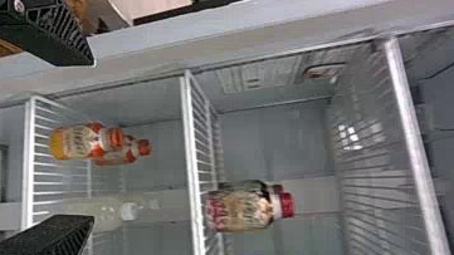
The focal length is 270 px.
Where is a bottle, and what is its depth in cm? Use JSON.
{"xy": [79, 142], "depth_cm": 48.2}
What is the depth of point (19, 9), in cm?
10.8
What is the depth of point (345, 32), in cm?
37.3
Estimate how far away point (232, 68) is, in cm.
45.8
